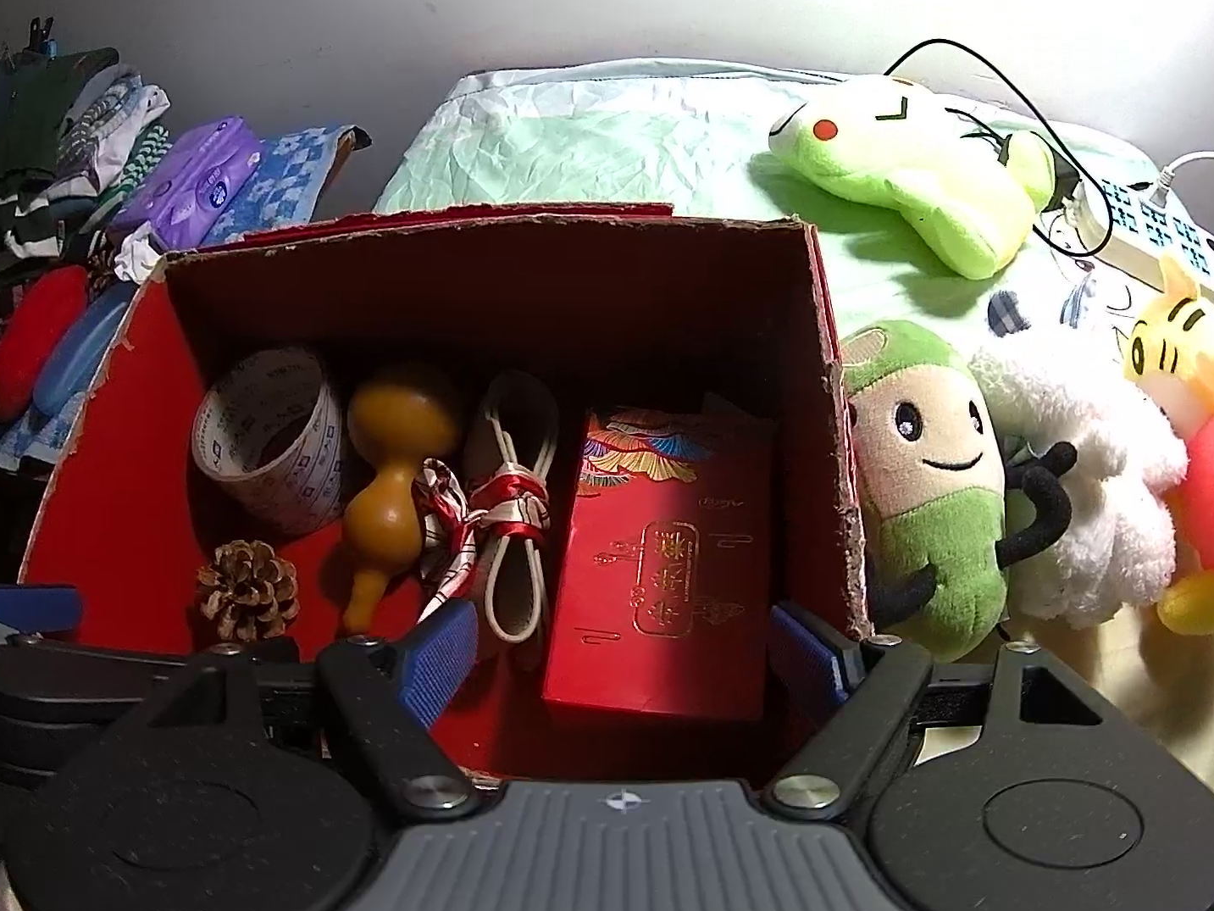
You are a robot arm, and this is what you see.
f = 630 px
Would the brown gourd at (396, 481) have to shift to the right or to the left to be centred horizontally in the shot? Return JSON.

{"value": "right"}

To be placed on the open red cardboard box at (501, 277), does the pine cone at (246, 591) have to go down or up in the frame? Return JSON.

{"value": "up"}

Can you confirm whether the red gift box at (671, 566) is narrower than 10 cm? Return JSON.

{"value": true}

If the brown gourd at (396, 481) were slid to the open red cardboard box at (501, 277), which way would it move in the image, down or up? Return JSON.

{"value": "up"}

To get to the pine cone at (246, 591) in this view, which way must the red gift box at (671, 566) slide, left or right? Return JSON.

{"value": "left"}

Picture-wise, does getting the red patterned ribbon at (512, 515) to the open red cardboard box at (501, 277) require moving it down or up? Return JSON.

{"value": "up"}

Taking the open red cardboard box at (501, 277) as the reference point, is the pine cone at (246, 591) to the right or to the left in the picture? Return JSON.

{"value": "left"}

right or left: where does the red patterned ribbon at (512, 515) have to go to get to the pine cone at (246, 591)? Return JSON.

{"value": "left"}

